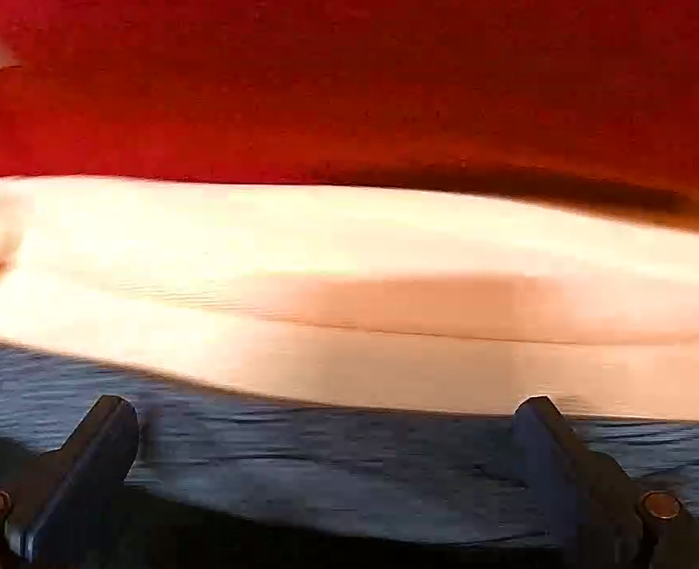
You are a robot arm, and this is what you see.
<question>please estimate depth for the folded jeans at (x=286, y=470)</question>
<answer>The folded jeans at (x=286, y=470) sits about 13.5 cm away.</answer>
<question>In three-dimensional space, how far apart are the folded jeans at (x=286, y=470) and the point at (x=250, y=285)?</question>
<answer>That's roughly 5.6 cm.</answer>
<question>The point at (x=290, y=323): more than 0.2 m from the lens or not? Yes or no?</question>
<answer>No.</answer>
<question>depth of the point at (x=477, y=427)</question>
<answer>13.7 cm or so.</answer>
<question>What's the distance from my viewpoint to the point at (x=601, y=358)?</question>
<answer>Looks like 14.2 cm.</answer>
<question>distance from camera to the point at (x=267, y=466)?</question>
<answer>About 13.6 cm.</answer>
